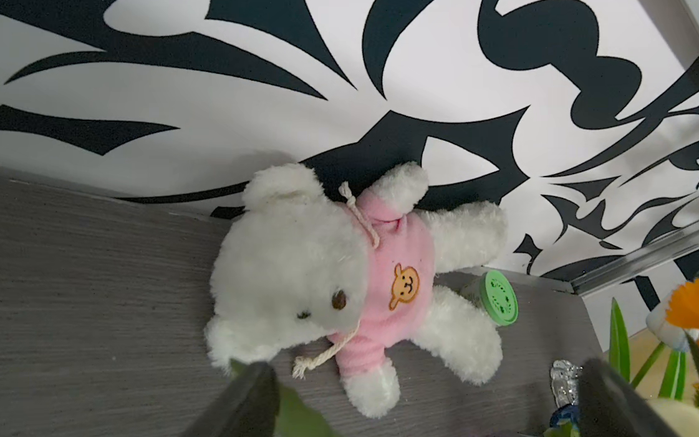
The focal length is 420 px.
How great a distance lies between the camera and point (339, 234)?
0.350m

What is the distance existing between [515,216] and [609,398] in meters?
0.511

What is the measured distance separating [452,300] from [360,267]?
15.6cm

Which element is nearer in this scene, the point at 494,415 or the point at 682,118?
the point at 682,118

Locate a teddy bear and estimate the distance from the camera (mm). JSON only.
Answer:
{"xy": [328, 281], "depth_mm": 330}

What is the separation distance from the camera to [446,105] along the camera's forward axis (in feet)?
1.149

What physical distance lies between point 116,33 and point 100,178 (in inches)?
5.50

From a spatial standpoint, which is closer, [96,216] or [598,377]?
[598,377]

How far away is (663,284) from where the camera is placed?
2.453 ft

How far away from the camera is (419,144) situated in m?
0.391

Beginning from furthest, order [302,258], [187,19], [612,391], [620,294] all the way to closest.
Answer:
[620,294]
[302,258]
[187,19]
[612,391]

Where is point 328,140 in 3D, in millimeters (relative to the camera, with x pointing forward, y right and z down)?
(369, -16, -66)

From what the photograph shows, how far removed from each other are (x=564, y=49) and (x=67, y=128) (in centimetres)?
37.5

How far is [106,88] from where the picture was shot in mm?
295

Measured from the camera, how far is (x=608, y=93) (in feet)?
1.186

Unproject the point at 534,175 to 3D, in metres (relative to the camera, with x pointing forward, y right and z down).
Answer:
(0.469, 0.222, -0.048)

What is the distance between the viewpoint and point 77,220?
13.63 inches

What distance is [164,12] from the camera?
25.1cm
